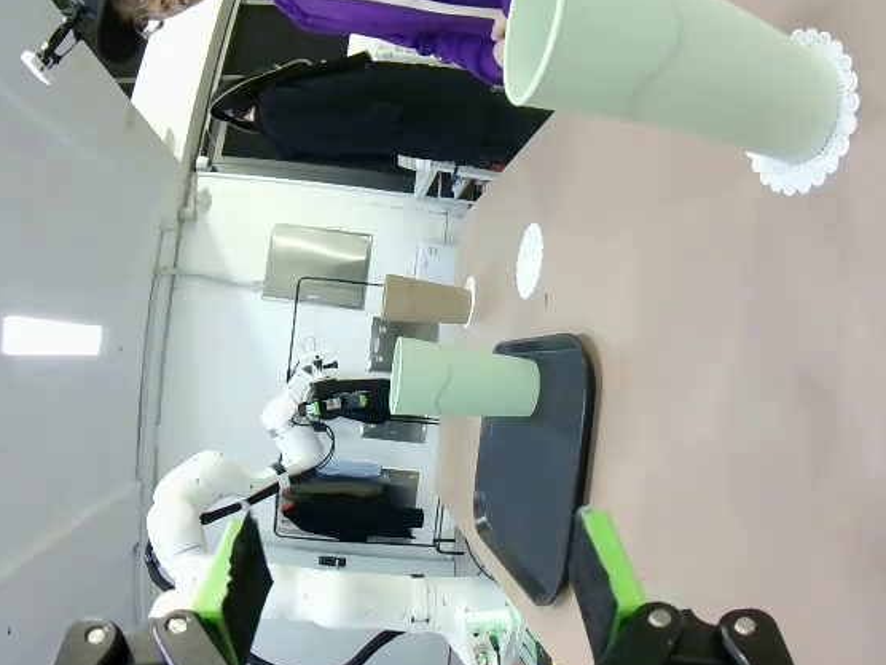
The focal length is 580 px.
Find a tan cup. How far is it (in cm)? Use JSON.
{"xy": [419, 302], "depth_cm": 101.1}
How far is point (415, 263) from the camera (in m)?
4.416
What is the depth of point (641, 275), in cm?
42.0
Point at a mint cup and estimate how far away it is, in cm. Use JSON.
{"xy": [440, 381], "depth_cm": 60.2}
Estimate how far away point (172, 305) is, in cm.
426.7
